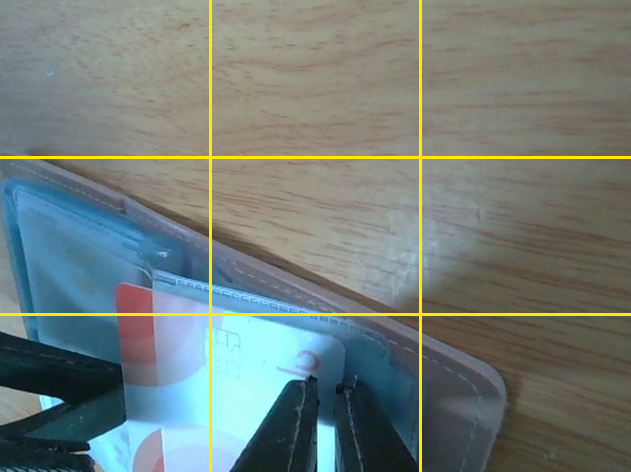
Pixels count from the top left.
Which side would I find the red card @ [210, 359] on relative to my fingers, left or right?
left

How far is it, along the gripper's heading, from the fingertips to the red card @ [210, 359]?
roughly 0.4 inches

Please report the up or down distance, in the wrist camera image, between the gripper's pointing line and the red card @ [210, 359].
up 0.1 inches

